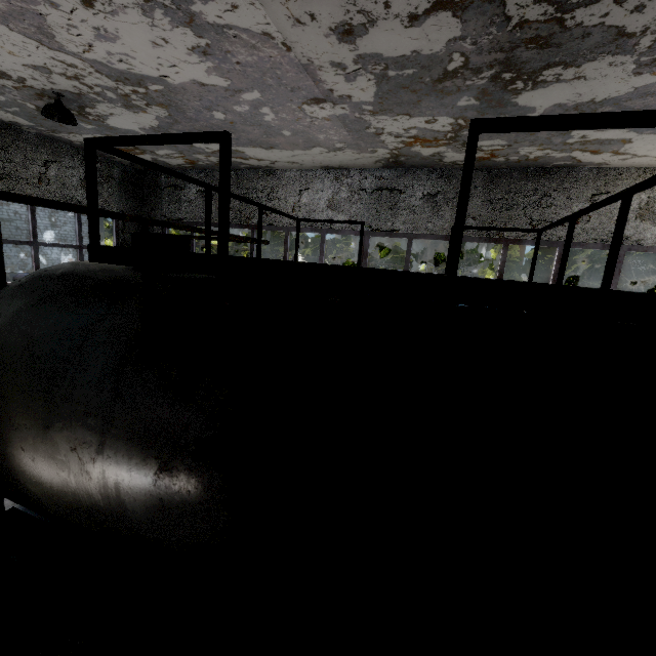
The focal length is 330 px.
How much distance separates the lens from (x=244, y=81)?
5562 mm

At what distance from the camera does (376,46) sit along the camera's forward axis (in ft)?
14.4

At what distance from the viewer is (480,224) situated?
9.12m

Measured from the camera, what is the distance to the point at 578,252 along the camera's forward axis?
32.7m

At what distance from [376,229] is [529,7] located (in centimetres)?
655

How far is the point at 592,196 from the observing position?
26.9 feet

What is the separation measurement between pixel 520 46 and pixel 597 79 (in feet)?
4.91

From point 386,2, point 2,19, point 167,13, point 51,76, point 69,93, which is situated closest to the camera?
point 386,2

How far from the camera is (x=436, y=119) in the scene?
6328 mm

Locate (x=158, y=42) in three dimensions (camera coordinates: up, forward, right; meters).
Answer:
(4.10, 4.71, -2.44)

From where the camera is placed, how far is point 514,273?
4028cm

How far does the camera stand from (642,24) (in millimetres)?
3639

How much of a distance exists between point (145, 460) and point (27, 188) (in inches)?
430

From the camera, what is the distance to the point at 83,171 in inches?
420

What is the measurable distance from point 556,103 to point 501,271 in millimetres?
4467

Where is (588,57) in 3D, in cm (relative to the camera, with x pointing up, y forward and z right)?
(350, 425, 338)

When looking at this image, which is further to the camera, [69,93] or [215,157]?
[215,157]

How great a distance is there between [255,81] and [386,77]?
2.20 metres

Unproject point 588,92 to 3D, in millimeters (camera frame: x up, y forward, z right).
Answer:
(3600, 5020, 3992)

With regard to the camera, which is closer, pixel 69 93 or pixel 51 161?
pixel 69 93

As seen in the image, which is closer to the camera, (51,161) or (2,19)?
(2,19)

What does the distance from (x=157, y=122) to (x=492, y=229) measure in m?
7.82

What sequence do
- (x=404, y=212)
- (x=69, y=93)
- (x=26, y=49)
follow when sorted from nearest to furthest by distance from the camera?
(x=26, y=49) < (x=69, y=93) < (x=404, y=212)
